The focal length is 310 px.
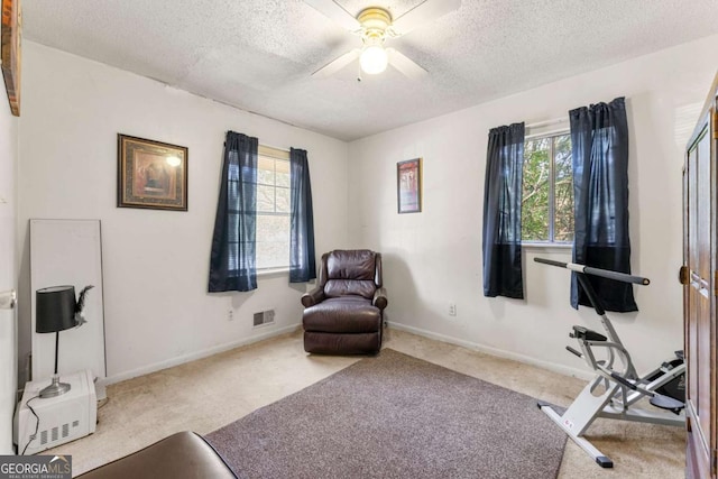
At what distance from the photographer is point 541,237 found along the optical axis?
9.53 ft

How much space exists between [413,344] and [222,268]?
2167mm

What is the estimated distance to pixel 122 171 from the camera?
2.57 meters

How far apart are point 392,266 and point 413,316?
0.68 metres

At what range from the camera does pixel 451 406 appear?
2209mm

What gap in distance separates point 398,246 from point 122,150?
2.93 metres

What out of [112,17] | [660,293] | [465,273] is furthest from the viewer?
[465,273]

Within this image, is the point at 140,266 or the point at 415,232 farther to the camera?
the point at 415,232

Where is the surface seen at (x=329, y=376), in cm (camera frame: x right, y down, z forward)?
(-25, 116, 266)

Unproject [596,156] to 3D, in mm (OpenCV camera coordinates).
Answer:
(1881, -658, 2484)

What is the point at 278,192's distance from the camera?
3.83m

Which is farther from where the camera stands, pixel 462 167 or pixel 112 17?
pixel 462 167

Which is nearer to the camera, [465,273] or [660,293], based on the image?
[660,293]

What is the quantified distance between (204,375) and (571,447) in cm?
269

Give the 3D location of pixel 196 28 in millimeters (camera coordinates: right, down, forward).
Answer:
(-1058, -1376, 2045)

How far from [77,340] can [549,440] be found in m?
3.19

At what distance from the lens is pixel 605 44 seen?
2207mm

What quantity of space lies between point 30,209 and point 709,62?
188 inches

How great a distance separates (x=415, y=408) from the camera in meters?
2.19

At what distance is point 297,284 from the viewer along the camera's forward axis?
397 cm

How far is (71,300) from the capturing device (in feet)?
6.33

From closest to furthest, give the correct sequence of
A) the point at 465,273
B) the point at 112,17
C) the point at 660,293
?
the point at 112,17, the point at 660,293, the point at 465,273

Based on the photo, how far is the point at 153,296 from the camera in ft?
9.05
